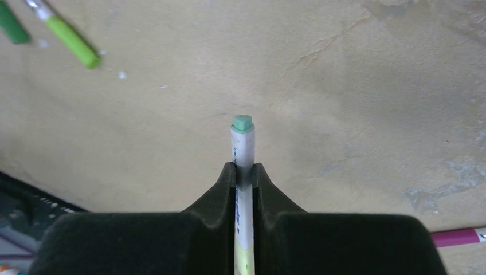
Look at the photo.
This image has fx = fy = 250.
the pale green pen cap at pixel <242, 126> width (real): 1.1 cm
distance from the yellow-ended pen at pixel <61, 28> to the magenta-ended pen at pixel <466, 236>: 36.2 cm
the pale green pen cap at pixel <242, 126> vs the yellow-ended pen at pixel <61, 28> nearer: the pale green pen cap
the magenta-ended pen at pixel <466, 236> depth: 20.5 cm
